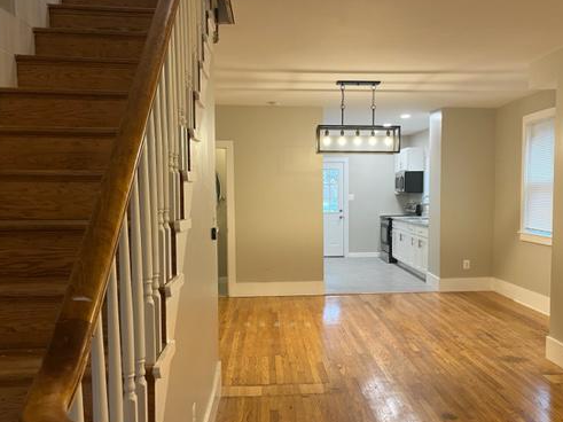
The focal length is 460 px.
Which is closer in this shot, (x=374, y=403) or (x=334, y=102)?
(x=374, y=403)

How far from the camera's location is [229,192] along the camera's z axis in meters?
6.09

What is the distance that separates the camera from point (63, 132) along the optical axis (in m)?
2.19

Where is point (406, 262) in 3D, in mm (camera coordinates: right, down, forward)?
(2130, 869, 7703)

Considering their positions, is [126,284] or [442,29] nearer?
[126,284]

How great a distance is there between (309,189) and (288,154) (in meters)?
0.54

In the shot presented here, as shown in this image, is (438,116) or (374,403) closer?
(374,403)

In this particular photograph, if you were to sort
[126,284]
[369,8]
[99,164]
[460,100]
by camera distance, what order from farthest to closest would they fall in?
[460,100]
[369,8]
[99,164]
[126,284]

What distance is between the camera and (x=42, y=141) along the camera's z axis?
2216 millimetres

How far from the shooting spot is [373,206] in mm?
9489

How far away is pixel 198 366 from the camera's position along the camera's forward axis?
235cm

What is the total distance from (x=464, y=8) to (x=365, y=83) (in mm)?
1881

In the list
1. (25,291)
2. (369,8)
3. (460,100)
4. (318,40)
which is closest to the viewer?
(25,291)

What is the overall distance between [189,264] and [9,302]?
69 centimetres

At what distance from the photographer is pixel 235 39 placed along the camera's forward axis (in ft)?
11.3

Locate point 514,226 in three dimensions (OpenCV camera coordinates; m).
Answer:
(2.93, 0.19, 5.62)

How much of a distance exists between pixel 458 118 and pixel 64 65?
16.3 ft

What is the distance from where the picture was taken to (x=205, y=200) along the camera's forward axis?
2.66 metres

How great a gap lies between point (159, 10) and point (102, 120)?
976 mm

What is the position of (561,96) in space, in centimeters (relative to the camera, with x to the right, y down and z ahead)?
(219, -89, 351)

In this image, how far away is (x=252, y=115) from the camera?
6.07 metres

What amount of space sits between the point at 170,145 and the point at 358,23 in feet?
6.39

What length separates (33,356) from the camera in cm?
157
